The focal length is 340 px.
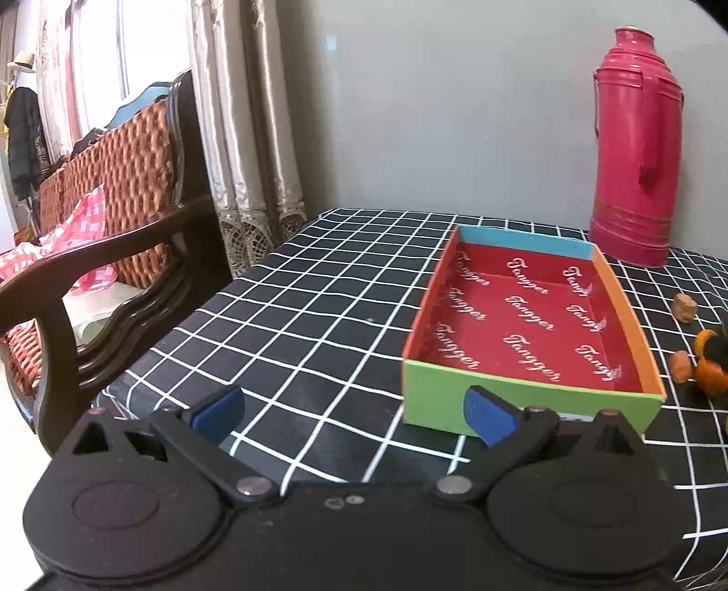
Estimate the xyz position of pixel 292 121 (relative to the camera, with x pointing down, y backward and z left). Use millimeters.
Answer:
(-403, -637, 138)

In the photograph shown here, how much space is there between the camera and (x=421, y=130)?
0.547m

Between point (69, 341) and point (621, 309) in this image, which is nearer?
point (621, 309)

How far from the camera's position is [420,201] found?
0.620 metres

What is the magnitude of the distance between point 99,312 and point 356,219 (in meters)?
0.582

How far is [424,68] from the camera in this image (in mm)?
482

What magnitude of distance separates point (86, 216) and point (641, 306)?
1328 mm

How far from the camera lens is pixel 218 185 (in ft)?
1.953

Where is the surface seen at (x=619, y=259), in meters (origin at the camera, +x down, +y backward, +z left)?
(-0.072, -0.382, -0.385)

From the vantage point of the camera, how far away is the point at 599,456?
0.059 m

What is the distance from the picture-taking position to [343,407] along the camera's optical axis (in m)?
0.234

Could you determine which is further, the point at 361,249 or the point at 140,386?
the point at 361,249

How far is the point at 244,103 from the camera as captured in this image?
51.6 cm

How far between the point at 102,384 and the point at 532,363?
0.673 metres

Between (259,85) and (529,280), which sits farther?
(259,85)

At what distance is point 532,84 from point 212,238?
2.357 ft

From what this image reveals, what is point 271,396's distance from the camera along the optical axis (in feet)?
0.812
